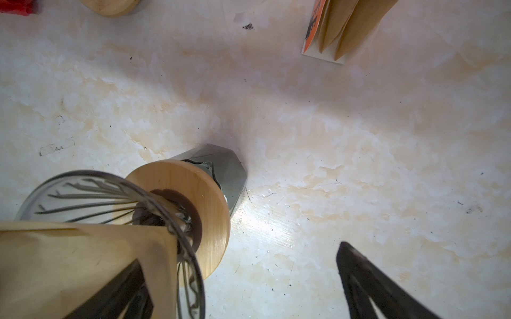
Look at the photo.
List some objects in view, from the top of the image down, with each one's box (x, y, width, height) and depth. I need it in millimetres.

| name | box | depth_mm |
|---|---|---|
| brown paper packet | [335, 0, 62, 60] | 156 |
| brown paper packet | [319, 0, 39, 53] | 163 |
| round wooden lid | [126, 159, 104, 120] | 138 |

